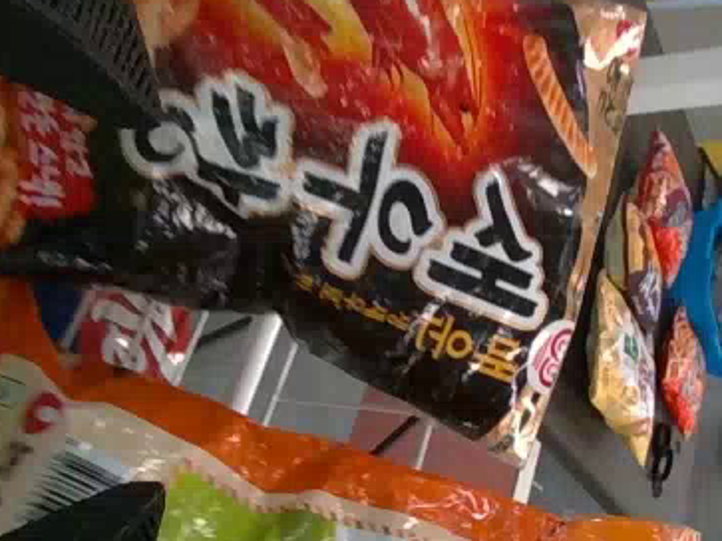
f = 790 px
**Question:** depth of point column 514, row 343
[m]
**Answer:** 0.247 m

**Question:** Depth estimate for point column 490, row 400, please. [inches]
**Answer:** 9.9 in

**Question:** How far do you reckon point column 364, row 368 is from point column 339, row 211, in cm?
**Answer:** 5.2 cm

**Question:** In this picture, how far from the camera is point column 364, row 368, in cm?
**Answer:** 24.8 cm

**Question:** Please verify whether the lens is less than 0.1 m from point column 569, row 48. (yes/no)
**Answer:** no

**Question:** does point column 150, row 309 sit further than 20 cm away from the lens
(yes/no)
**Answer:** yes

